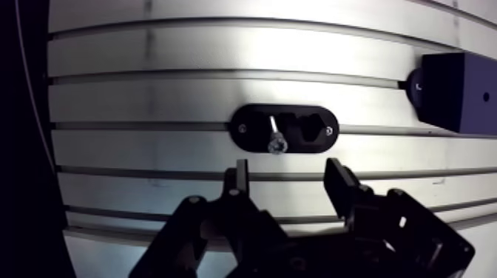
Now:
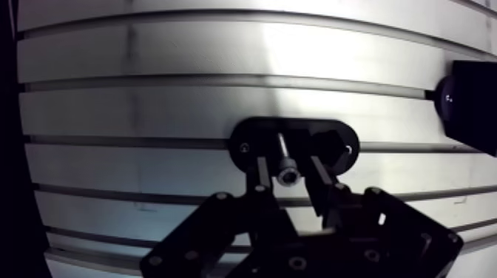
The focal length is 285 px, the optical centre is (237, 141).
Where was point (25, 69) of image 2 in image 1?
[54, 65]
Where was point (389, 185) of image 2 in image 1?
[368, 163]
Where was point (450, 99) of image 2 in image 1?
[419, 88]
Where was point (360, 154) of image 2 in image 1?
[340, 134]
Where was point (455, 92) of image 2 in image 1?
[424, 82]
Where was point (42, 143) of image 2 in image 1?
[67, 129]
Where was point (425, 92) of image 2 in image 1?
[398, 82]
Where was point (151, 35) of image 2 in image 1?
[167, 38]
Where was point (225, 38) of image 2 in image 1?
[227, 40]
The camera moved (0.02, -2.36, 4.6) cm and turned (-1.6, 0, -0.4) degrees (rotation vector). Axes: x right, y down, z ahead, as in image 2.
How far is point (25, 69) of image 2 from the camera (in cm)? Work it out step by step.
In image 1: (54, 65)
Lens distortion: too large to triangulate
Depth by eye ≈ 20.2 cm
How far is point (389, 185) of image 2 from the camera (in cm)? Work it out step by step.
In image 1: (368, 163)
Lens distortion: too large to triangulate
Depth by eye ≈ 23.3 cm
